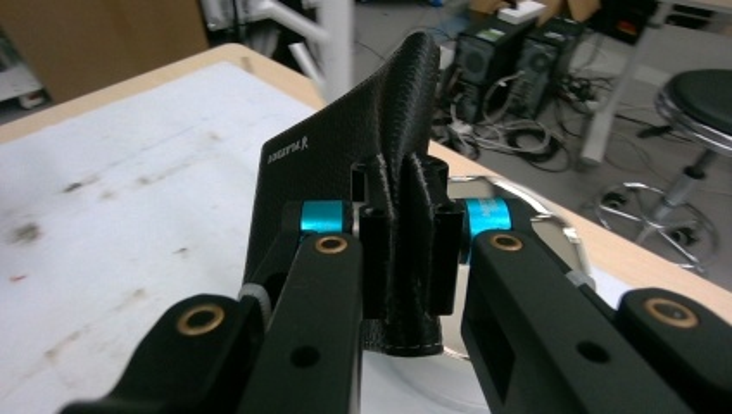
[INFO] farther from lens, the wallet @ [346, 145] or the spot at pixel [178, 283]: the spot at pixel [178, 283]
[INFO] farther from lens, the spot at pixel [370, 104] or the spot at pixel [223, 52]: the spot at pixel [223, 52]
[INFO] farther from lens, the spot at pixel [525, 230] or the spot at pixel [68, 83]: the spot at pixel [68, 83]
